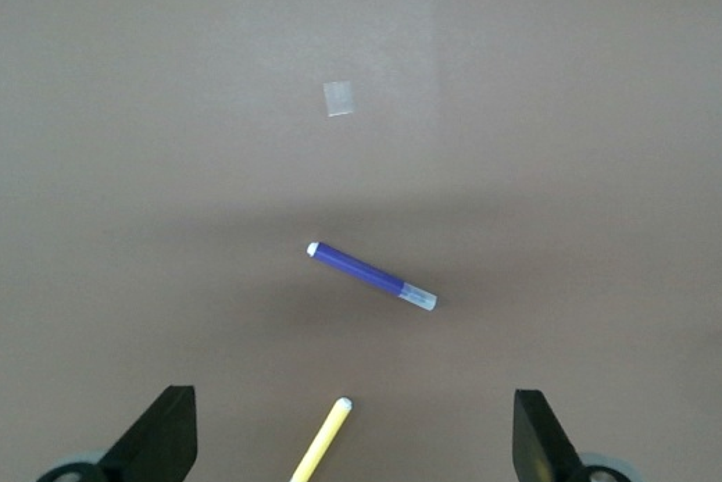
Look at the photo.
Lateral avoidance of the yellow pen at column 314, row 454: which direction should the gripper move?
Right
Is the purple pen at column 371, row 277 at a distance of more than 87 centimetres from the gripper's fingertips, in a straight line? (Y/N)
N
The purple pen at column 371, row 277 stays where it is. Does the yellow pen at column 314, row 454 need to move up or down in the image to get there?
Up
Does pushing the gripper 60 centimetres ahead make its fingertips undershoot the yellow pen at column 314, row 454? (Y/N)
N
